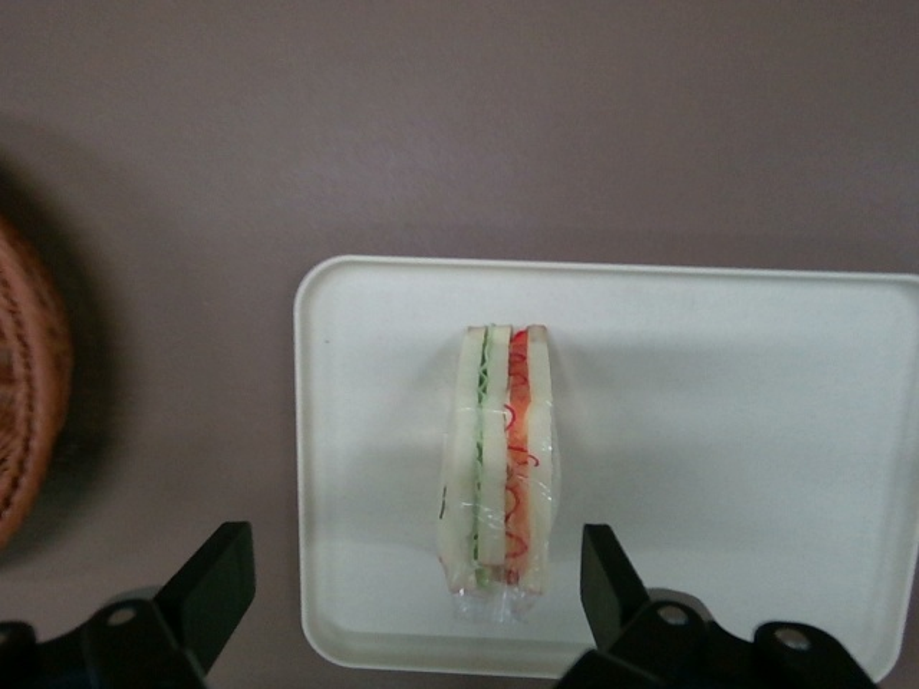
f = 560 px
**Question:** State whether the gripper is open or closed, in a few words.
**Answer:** The gripper is open.

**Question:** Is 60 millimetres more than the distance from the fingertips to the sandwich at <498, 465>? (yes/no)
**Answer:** No

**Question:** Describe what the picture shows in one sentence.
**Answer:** A plastic-wrapped sandwich with green and red-orange fillings lies on a white rectangular tray, with part of a brown woven basket at the left and two black gripper fingers at the bottom.

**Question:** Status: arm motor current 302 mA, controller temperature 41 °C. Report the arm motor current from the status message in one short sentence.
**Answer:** The arm motor current is 302 mA.

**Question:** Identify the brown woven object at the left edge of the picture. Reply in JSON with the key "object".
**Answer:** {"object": "basket"}

